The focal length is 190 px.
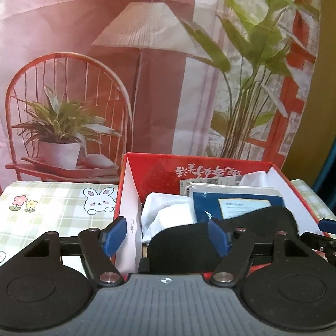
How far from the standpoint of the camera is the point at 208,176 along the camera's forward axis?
0.37 m

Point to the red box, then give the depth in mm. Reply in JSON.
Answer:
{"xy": [196, 163], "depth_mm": 352}

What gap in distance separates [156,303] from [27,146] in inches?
24.42

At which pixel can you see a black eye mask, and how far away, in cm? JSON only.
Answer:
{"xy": [187, 247], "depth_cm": 22.3}

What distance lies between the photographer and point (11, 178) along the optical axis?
535 mm

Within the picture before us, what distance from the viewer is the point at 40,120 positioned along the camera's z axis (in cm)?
44.5

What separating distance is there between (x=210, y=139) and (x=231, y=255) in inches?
18.43

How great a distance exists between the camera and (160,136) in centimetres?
50.9

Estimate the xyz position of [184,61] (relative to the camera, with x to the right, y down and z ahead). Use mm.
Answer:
(39, -249, 404)

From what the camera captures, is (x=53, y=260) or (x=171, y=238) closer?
(x=53, y=260)

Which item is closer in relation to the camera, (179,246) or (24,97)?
(179,246)

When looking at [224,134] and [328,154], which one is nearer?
[224,134]

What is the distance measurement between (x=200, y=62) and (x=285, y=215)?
0.37 metres

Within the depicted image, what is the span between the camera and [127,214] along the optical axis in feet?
0.80

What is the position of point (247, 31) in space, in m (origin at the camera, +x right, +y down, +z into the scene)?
(0.197, -0.339, 0.360)

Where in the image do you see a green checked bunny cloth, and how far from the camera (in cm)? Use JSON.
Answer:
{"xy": [54, 207], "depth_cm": 36.1}

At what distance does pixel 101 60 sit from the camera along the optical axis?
0.39m

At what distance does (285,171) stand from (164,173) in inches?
19.64

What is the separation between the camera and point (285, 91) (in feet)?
1.47

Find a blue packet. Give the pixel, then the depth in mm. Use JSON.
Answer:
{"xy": [237, 204], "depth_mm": 270}

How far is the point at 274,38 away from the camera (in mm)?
363
